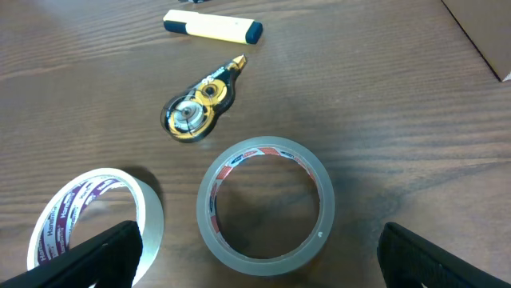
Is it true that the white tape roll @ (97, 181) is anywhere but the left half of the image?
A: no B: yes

A: no

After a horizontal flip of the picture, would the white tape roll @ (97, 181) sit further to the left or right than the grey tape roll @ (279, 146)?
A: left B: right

B: right

